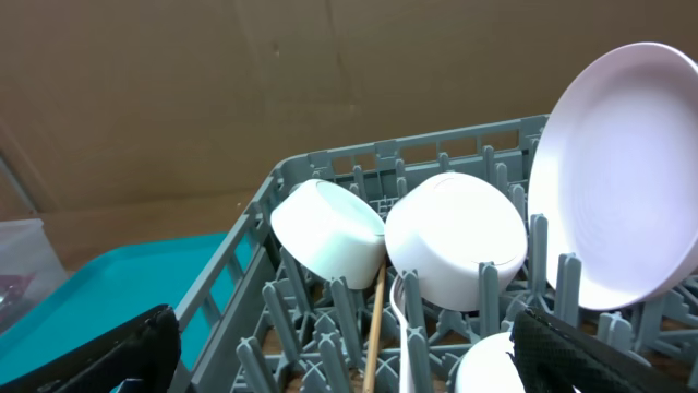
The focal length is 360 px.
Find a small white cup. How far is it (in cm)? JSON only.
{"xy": [328, 227], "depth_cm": 29.4}
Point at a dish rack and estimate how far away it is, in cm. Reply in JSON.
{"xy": [275, 314], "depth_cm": 27.1}
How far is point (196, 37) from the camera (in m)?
0.587
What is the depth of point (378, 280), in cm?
31.9
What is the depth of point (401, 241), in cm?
27.8
